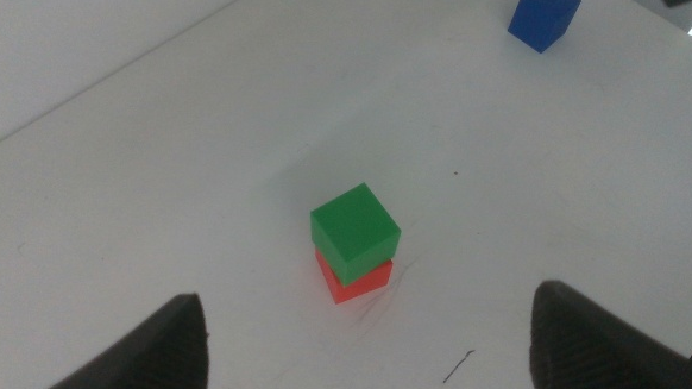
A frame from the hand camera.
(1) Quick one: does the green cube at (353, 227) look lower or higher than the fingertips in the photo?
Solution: Higher
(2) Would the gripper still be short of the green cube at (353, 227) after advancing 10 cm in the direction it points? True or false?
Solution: True
